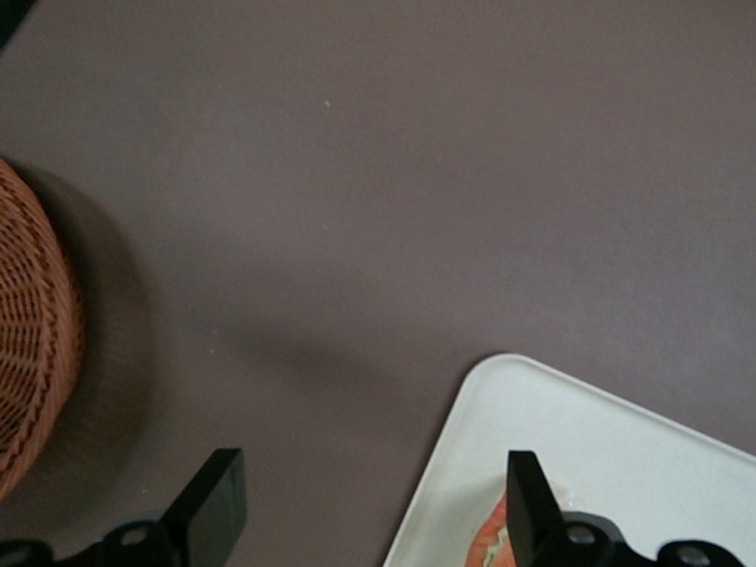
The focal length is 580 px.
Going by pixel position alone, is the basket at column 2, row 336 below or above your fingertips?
above

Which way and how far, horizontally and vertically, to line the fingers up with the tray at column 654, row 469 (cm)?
right 17.0, down 10.8

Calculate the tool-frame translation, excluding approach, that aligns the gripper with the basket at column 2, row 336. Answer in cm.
left 28.8, down 2.6

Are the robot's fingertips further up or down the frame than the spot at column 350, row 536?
up

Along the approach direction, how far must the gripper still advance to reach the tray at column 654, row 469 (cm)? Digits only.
20.5

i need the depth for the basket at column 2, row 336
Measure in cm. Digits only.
41.0

